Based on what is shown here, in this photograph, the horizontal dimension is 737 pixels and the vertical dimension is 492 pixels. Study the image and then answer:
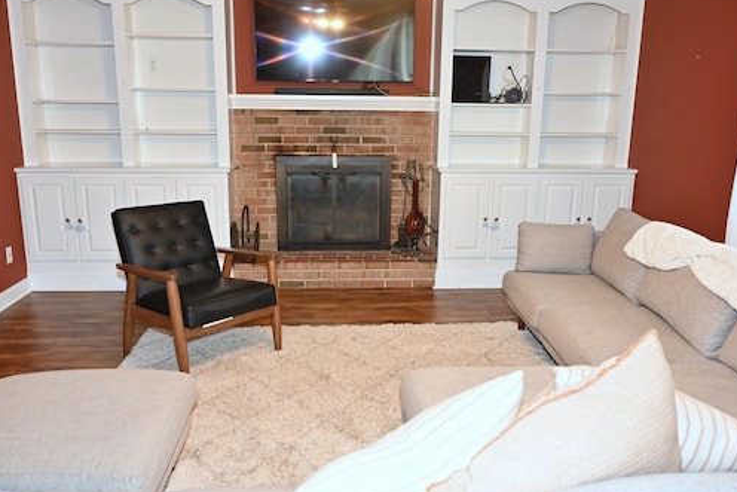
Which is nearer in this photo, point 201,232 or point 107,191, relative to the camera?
point 201,232

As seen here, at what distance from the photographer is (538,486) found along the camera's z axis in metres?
1.06

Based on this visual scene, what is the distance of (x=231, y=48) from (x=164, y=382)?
3.59 metres

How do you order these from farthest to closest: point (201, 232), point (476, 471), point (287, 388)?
point (201, 232) > point (287, 388) > point (476, 471)

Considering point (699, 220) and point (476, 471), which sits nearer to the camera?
point (476, 471)

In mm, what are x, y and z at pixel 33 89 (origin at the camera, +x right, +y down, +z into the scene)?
(-2643, -1231, 4756)

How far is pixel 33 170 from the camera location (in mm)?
4620

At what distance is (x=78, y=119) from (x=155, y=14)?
1.09 m

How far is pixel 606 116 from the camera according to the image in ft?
17.7

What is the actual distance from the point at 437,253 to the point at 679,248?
233 centimetres

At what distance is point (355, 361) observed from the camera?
3515 millimetres

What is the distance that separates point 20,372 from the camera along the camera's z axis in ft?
10.9

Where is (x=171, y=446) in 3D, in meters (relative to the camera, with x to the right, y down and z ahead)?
(-0.62, 0.63, 1.92)

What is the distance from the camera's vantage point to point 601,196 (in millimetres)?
5144

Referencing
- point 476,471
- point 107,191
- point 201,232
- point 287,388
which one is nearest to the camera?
point 476,471

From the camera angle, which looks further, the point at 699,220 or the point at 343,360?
the point at 699,220

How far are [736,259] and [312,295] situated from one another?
2.99 m

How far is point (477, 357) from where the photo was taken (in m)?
3.60

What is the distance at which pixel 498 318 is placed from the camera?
14.2ft

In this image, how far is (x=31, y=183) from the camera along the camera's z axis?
464 centimetres

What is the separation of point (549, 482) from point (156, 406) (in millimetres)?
1400

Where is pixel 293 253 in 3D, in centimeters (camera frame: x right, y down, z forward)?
(-64, 6, 515)

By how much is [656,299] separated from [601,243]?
836 millimetres
